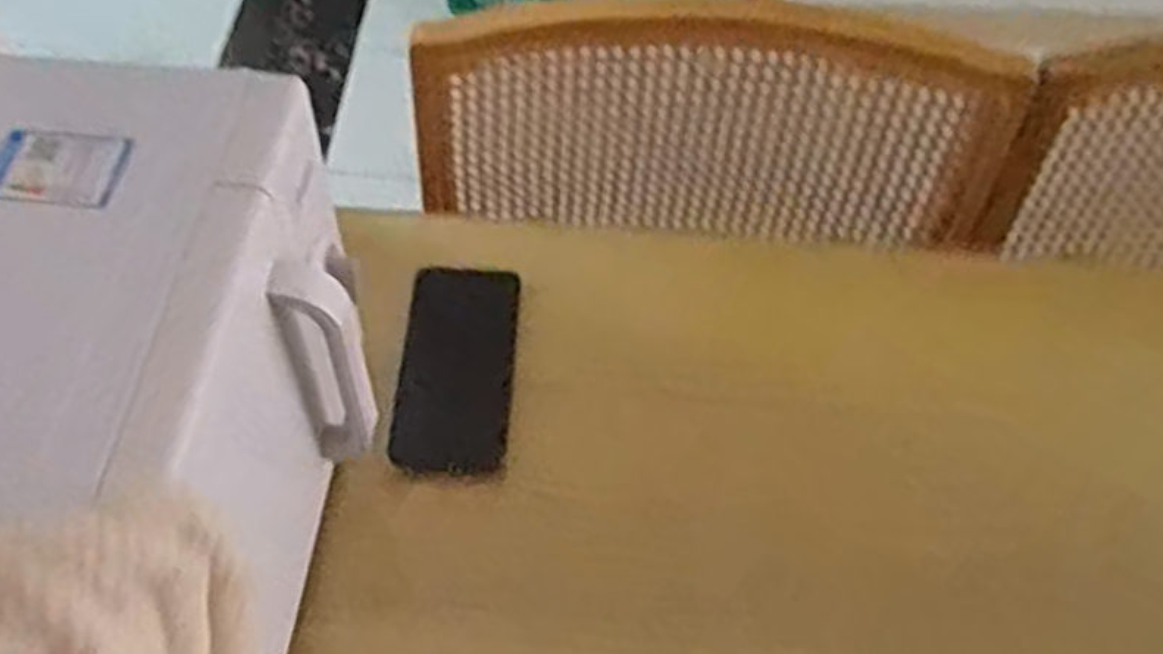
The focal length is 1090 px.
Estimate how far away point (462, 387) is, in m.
0.753
